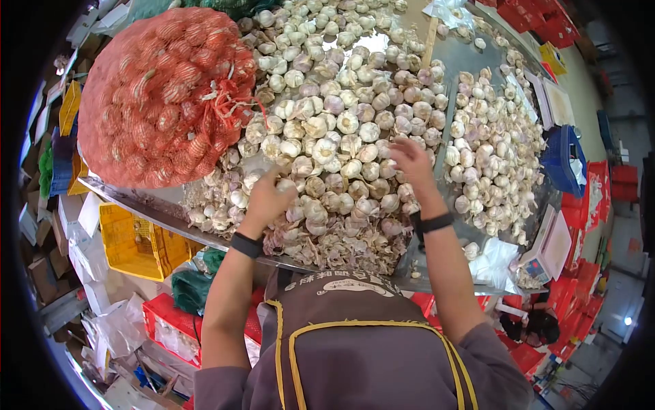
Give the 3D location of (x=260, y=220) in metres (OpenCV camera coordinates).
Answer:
(-0.139, 0.025, 0.352)

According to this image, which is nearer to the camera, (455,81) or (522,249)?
(455,81)

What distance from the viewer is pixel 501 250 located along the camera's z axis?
620mm

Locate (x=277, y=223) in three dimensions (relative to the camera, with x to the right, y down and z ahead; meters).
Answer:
(-0.152, 0.042, 0.496)

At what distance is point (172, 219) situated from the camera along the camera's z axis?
0.475 metres

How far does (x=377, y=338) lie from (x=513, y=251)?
0.823 meters

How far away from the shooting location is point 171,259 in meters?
0.818

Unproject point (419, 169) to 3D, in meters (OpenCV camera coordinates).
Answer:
(0.152, -0.069, 0.376)

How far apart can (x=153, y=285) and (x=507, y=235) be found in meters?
2.722

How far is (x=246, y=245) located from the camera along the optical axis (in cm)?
33.3

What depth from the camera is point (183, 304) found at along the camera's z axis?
1246mm

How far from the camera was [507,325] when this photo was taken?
4.630 feet

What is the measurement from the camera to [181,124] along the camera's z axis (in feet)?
0.932

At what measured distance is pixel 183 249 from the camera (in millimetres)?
948

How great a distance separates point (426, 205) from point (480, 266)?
0.475 m

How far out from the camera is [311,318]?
218 millimetres

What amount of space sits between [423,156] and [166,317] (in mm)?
2304

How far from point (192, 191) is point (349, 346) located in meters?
0.559

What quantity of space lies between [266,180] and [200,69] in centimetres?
26.1
